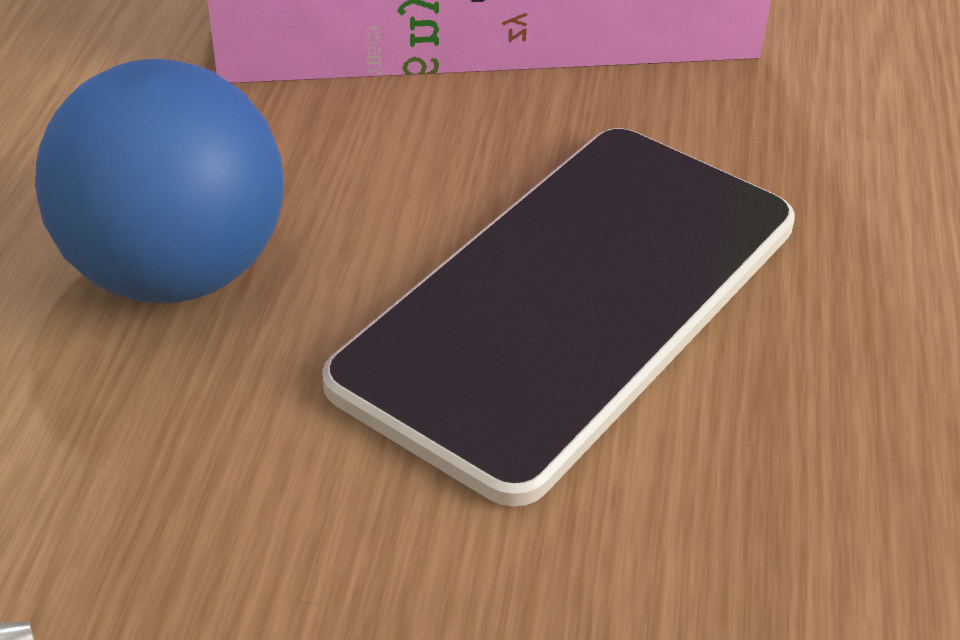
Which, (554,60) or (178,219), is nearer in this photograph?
(178,219)

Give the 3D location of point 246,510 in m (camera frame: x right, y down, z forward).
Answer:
(-0.058, 0.047, 0.357)

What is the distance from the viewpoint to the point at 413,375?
0.380 m

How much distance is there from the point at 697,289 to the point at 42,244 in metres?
0.193

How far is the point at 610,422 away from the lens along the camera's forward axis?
377mm

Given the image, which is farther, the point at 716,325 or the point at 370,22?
the point at 370,22

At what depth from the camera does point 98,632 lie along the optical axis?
13.00 inches

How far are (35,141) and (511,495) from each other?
0.693 feet

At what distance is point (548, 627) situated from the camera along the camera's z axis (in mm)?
334

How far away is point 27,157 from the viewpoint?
457mm

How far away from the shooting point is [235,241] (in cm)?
38.0

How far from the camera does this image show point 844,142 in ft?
1.552

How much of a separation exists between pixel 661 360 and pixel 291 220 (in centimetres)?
12.4

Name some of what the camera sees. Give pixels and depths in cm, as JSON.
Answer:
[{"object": "phone", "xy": [557, 314], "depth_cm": 39.8}]

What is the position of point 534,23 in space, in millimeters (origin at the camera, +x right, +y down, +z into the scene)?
(18, -100, 486)

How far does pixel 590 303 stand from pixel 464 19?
13.0 centimetres

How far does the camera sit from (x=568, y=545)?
1.153ft

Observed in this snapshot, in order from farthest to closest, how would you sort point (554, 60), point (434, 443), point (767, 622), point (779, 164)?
point (554, 60) → point (779, 164) → point (434, 443) → point (767, 622)
